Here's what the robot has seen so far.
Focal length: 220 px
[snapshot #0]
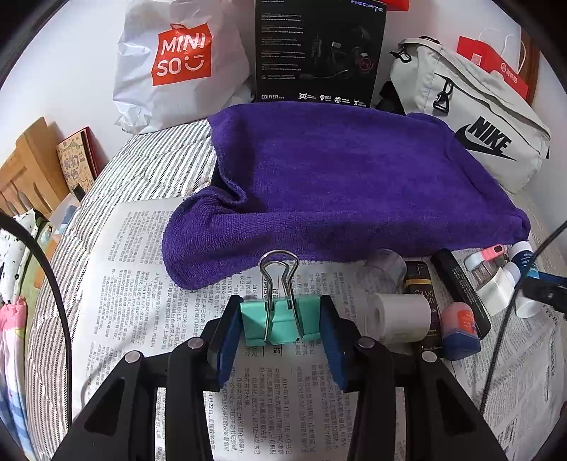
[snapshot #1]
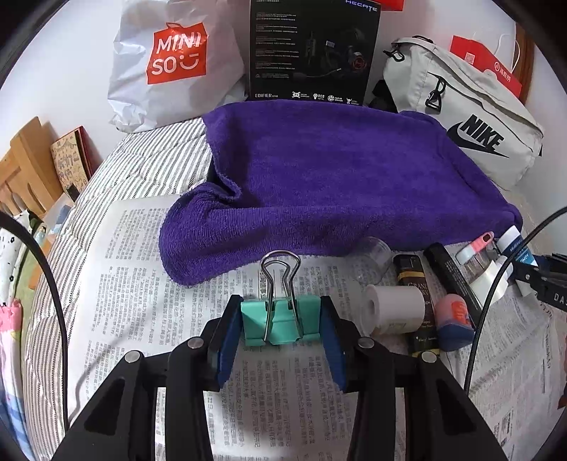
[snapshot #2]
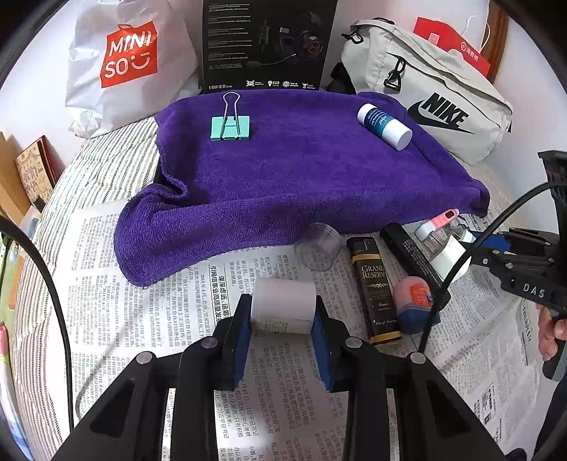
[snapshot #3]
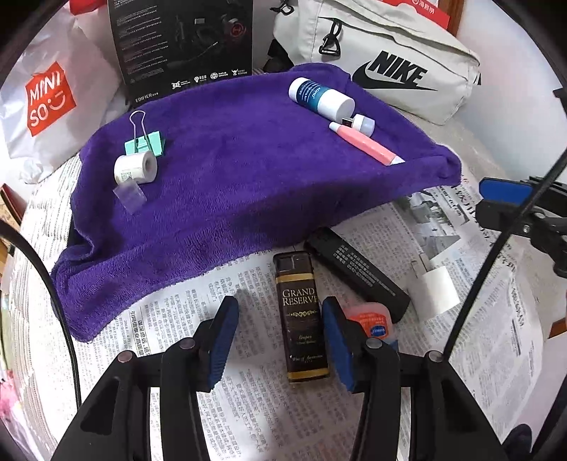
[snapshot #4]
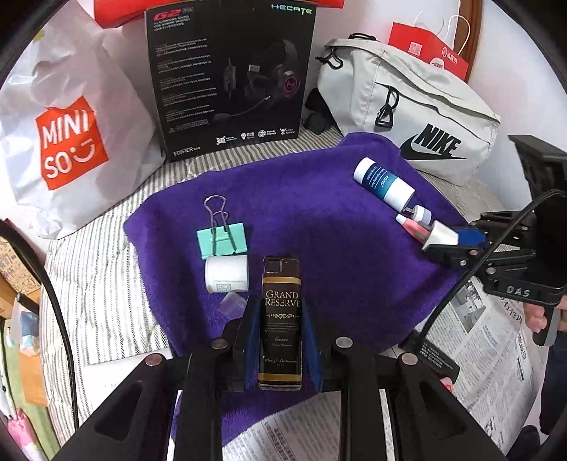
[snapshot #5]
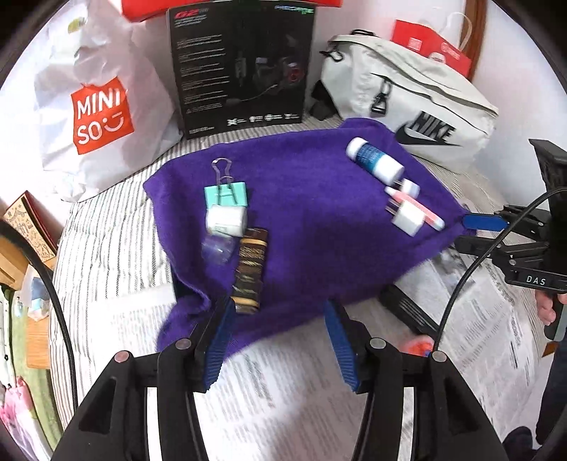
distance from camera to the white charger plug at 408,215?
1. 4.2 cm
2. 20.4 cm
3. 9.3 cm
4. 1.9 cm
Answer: 2.
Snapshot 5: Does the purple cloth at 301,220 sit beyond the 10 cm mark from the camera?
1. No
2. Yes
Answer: 2.
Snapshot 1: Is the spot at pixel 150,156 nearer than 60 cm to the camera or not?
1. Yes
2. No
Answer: 1.
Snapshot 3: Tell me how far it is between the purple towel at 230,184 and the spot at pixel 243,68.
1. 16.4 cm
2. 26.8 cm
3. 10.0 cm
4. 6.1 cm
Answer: 2.
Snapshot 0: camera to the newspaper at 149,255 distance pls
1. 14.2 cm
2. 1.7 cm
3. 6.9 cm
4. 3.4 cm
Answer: 1.
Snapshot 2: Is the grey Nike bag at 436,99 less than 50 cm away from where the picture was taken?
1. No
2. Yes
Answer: 2.
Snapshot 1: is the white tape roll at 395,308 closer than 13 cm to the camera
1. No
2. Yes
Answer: 2.
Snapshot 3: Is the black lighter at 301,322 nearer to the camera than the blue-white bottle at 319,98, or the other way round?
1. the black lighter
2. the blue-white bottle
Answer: 1.
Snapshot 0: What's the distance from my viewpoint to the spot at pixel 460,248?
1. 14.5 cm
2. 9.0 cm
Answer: 1.
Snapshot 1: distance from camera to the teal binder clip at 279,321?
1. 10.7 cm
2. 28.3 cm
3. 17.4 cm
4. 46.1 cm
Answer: 1.
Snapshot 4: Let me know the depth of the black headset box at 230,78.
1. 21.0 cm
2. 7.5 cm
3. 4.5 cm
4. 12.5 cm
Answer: 1.
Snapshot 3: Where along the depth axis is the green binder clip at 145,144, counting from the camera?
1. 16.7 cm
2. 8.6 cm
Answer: 1.
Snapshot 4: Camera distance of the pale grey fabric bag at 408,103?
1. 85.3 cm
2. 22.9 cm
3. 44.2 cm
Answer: 2.
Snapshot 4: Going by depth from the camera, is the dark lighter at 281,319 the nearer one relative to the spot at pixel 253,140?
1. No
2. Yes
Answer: 2.
